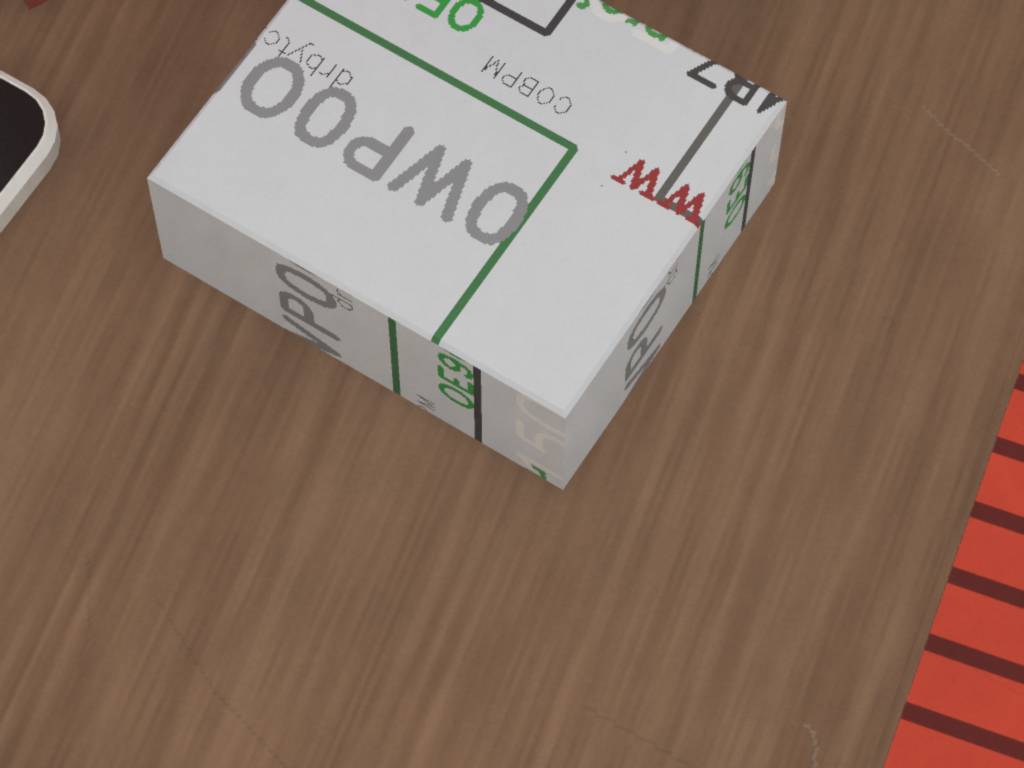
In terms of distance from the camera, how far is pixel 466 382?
0.56 meters

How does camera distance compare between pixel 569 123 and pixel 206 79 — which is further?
pixel 206 79

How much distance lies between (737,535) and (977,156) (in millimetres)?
90

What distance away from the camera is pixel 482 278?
1.821 ft

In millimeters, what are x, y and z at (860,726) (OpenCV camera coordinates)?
(60, 59, 553)

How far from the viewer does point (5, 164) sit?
59.1 centimetres

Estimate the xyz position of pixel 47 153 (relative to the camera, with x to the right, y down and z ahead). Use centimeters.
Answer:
(-8.6, -4.3, 59.4)

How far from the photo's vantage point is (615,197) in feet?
1.84

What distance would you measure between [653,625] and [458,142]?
9.1cm

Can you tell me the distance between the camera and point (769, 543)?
56.7cm

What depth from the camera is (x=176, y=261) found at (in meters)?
0.59

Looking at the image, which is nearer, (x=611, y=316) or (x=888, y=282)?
(x=611, y=316)

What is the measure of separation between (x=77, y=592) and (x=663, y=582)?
0.10 metres

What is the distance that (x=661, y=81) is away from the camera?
572 mm

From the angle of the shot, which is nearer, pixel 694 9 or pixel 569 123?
pixel 569 123

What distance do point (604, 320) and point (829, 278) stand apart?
0.06 m

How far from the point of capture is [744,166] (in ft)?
1.86
